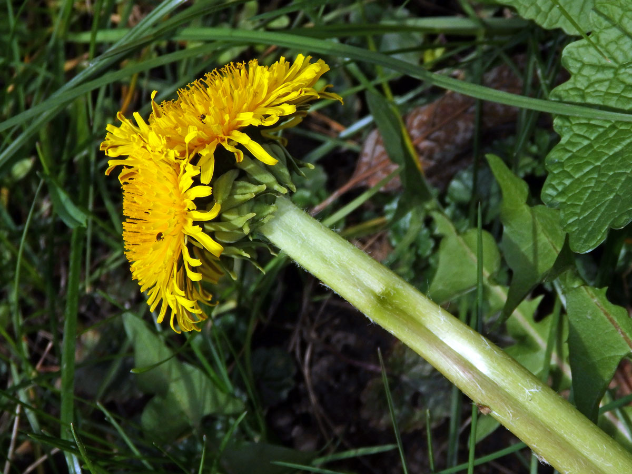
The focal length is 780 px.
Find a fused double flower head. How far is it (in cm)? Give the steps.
Pixel: (187, 168)
Edges: (148, 303), (282, 58)
Size in the image = sqrt((282 - 148)^2 + (303 - 58)^2) = 279 px
True size: about 4.1 cm
Depth = focal length * true size / size in the image = 780 * 4.1 / 279 = 11.5 cm
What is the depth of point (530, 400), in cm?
10.8
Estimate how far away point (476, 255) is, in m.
0.137
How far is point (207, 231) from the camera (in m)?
0.114
